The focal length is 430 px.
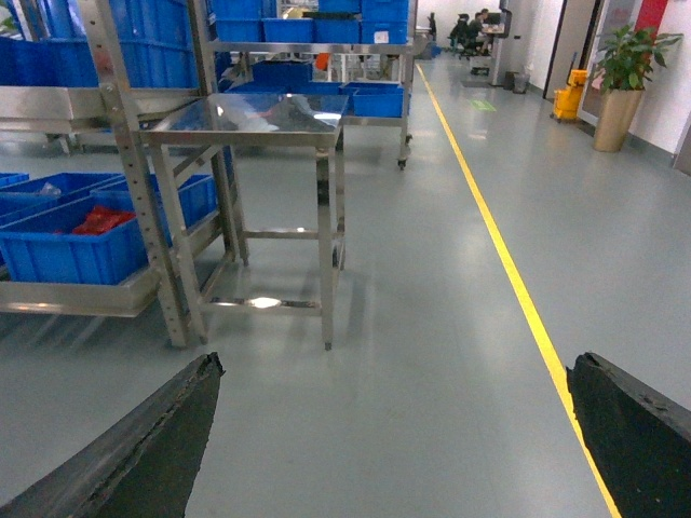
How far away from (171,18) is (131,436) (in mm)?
1830

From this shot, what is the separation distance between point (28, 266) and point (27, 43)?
731 millimetres

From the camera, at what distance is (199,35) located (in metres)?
1.59

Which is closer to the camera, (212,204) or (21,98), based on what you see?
(21,98)

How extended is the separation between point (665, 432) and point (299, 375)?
4.768ft

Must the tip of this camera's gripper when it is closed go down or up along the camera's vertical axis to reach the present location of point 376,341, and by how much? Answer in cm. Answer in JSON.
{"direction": "down", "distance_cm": 25.3}

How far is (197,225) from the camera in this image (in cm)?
187.0

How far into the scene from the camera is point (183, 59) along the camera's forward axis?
1.63m

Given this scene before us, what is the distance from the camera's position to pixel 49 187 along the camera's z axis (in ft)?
6.22

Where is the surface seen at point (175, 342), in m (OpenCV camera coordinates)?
(-0.627, 0.267, 1.548)

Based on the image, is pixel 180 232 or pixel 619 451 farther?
pixel 180 232

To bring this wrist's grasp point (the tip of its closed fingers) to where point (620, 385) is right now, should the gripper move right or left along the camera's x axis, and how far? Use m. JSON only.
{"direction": "right", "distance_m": 0.046}

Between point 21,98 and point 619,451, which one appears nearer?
point 619,451

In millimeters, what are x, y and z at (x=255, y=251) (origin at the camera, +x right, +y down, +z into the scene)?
(-492, -84, 2232)

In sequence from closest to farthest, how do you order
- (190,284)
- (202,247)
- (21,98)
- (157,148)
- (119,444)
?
(119,444) → (21,98) → (157,148) → (190,284) → (202,247)

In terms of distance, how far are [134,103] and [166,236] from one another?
41.5 centimetres

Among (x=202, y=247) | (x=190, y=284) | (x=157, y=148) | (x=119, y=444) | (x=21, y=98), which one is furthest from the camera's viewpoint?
(x=202, y=247)

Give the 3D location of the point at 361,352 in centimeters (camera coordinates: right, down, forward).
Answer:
(3.7, 30.6, 157.2)

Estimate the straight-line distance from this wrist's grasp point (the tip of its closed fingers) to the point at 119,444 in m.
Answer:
0.06

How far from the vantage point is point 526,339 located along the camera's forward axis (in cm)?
164.4

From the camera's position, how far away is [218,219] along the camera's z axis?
1991mm

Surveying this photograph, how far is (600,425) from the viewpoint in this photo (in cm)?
9.0

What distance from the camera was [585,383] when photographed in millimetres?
96

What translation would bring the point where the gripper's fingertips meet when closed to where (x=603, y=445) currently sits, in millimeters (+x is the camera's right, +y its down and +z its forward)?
(44, 14, -11)

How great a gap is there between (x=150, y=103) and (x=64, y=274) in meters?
0.57

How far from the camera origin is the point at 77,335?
64.96 inches

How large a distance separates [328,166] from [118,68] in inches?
22.80
